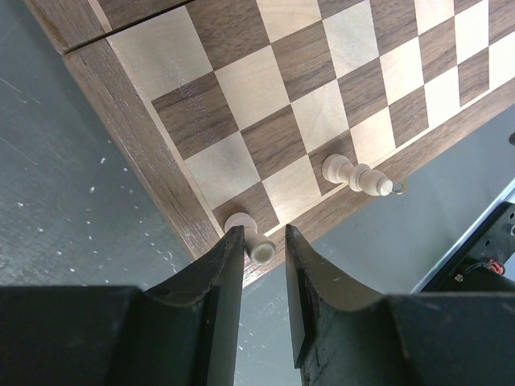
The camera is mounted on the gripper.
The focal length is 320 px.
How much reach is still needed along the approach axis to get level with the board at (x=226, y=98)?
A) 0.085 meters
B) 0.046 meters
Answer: B)
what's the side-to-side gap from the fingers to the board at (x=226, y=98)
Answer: left: 0.018 meters
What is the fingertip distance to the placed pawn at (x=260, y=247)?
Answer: 0.006 meters
